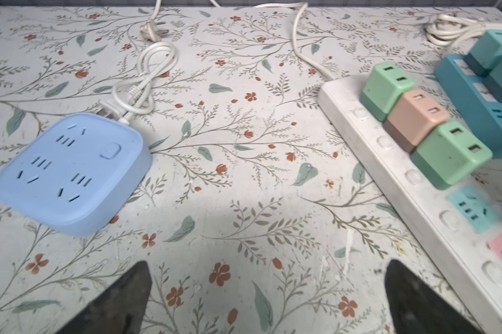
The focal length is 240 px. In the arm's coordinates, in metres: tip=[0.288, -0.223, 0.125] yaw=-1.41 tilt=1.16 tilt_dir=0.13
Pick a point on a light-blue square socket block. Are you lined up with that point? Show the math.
Light-blue square socket block: at (499, 123)
Going straight down, the gripper lands at: (253, 311)
Offset right in the image ~ 0.285 m
Offset up in the image ~ 0.171 m
Image right, in the arm's axes = (cos(yaw), sin(yaw)) = (cos(-1.41), sin(-1.41)) = (0.160, -0.987)
Image up, in the arm's axes = (-sin(yaw), cos(yaw)) = (0.987, 0.160)
Move = offset right * image right + offset up * image up = 0.285 * (0.160, -0.987) + 0.171 * (0.987, 0.160) = (0.214, -0.254) m
New position = tip + move = (0.288, -0.223) + (0.214, -0.254) = (0.502, -0.477) m
Length of the move = sqrt(0.214**2 + (-0.254)**2) = 0.332 m
Lined up (within 0.02 m)? 0.332 >= 0.02, so no
